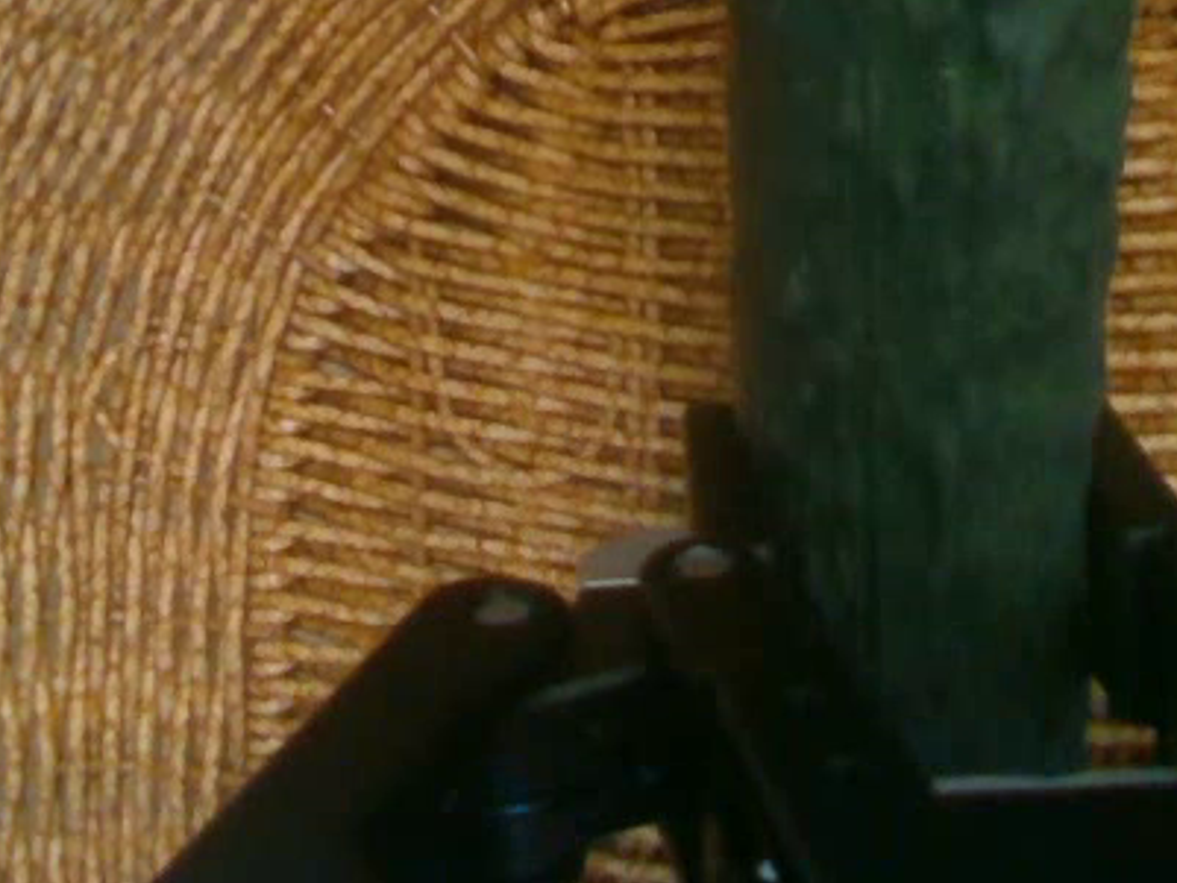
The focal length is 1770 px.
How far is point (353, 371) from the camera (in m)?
0.259
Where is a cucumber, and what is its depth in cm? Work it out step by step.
Position in the image: (931, 148)
Edges: (732, 124), (1122, 141)
Size in pixels = √((1122 − 732)² + (141 − 124)²) = 390 px
Real size ≈ 3.2 cm
Distance = focal length × real size / size in pixels = 1770 × 3.2 / 390 = 14.5 cm
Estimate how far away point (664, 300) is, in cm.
24.6
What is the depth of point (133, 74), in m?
0.242
